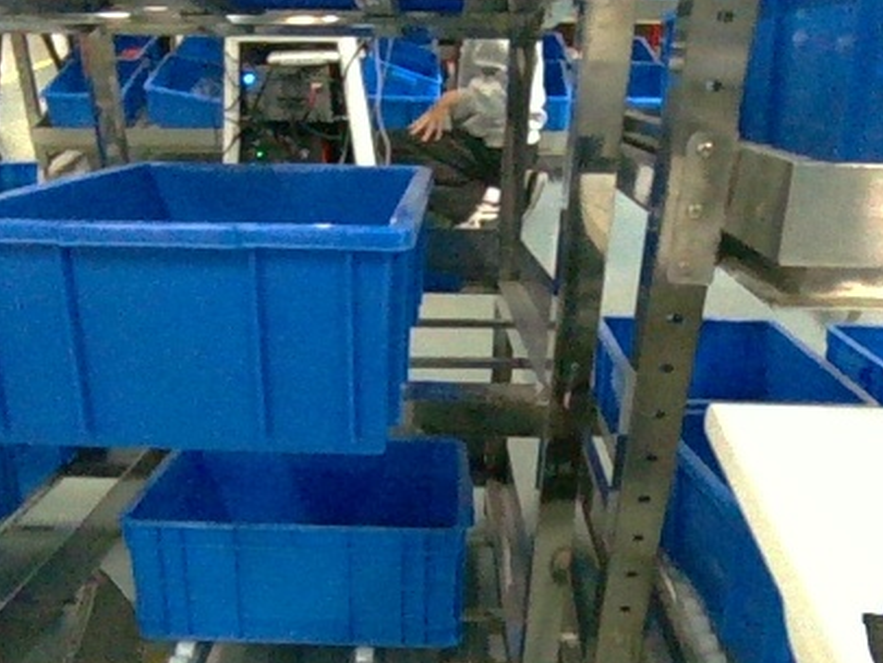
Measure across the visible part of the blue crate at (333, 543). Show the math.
Physical size ≈ 38.9 cm
Endpoints: (129, 543), (463, 543)
Size in pixels = 463 - 129 = 334 px
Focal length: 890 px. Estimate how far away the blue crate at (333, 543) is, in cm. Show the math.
Distance = focal length × physical size / size in pixels = 890 × 38.9 / 334 = 103.7 cm
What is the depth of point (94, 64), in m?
1.282
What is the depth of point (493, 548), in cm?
140.5
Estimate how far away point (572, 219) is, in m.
0.753
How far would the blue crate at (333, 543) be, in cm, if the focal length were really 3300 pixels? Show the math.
Distance = focal length × physical size / size in pixels = 3300 × 38.9 / 334 = 384.3 cm
